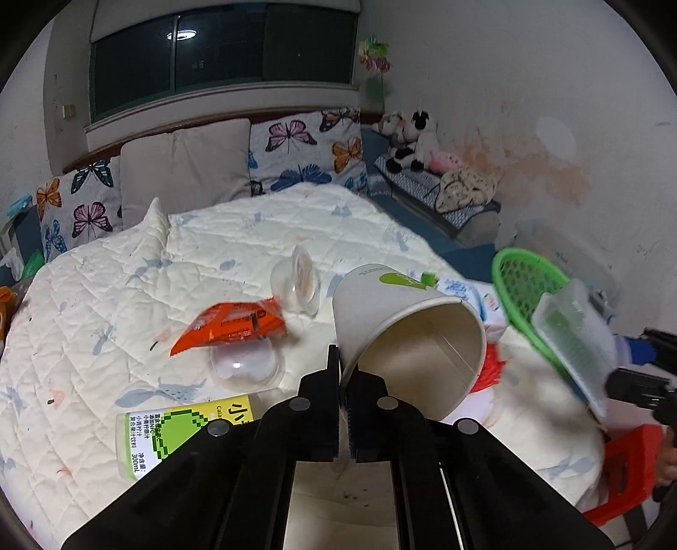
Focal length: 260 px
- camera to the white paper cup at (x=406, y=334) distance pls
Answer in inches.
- 5 in.
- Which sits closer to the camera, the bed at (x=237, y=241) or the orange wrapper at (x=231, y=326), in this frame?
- The orange wrapper.
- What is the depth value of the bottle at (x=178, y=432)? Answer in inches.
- 5 in.
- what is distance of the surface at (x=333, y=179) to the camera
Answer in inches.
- 43 in.
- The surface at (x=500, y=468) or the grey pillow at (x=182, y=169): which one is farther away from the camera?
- The grey pillow at (x=182, y=169).
